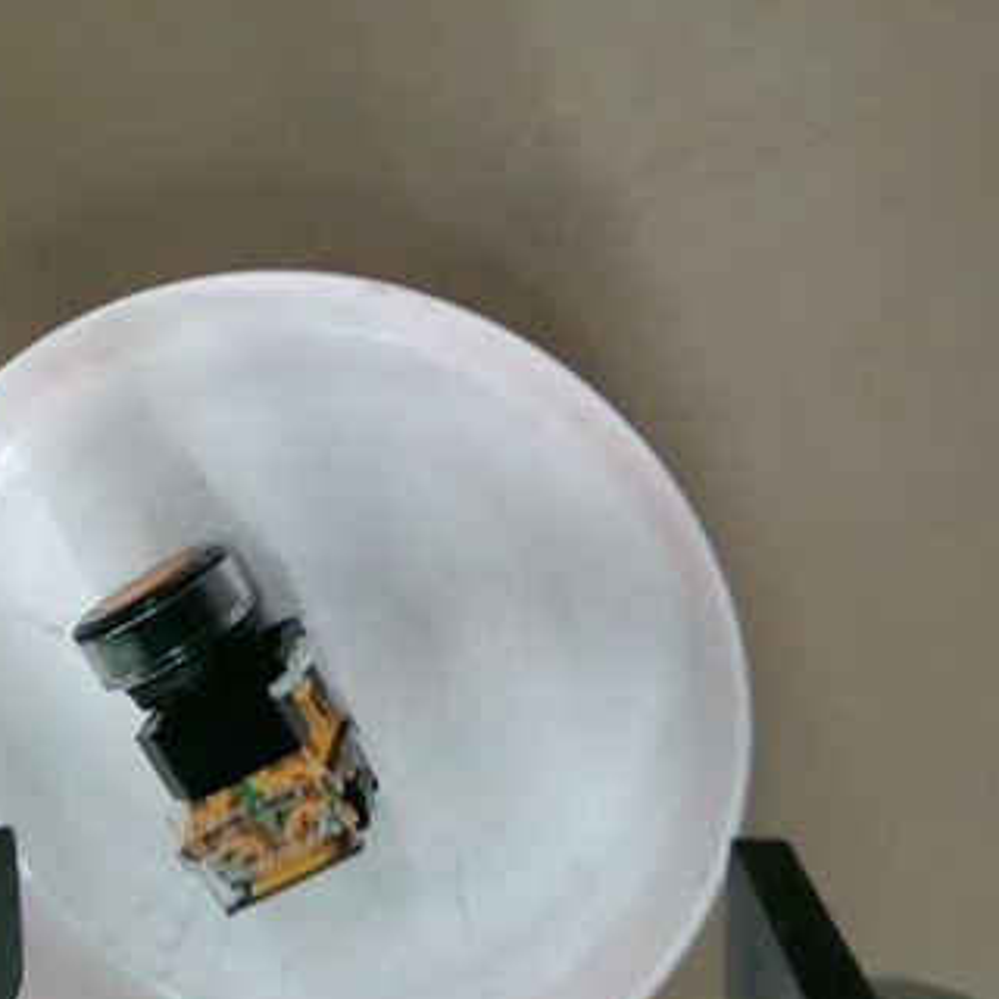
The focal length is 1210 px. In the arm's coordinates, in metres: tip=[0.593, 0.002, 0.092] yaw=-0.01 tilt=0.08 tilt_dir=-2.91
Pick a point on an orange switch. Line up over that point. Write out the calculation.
Orange switch: at (223, 725)
Going straight down, the gripper lands at: (441, 657)
Error right in the image ≈ -0.039 m
Error up in the image ≈ -0.005 m
Image right, in the arm's axes = (cos(yaw), sin(yaw)) = (cos(-0.01), sin(-0.01)) = (1.000, -0.010)
Image up, in the arm's axes = (-sin(yaw), cos(yaw)) = (0.010, 1.000)
Move = error right × image right + error up × image up = -0.039 × (1.000, -0.010) + (-0.005) × (0.010, 1.000) = (-0.039, -0.005) m
New position = tip + move = (0.593, 0.002) + (-0.039, -0.005) = (0.554, -0.003) m
Length of the move = √((-0.039)² + (-0.005)²) = 0.039 m
Lined up already (within 0.02 m)? 0.039 ≥ 0.02, so no
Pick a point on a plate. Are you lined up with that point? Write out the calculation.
Plate: at (519, 579)
Going straight down, the gripper lands at: (441, 657)
Error right in the image ≈ 0.017 m
Error up in the image ≈ 0.017 m
Image right, in the arm's axes = (cos(yaw), sin(yaw)) = (cos(-0.01), sin(-0.01)) = (1.000, -0.010)
Image up, in the arm's axes = (-sin(yaw), cos(yaw)) = (0.010, 1.000)
Move = error right × image right + error up × image up = 0.017 × (1.000, -0.010) + 0.017 × (0.010, 1.000) = (0.017, 0.017) m
New position = tip + move = (0.593, 0.002) + (0.017, 0.017) = (0.610, 0.019) m
Length of the move = √(0.017² + 0.017²) = 0.024 m
Lined up (within 0.02 m)? 0.024 ≥ 0.02, so no
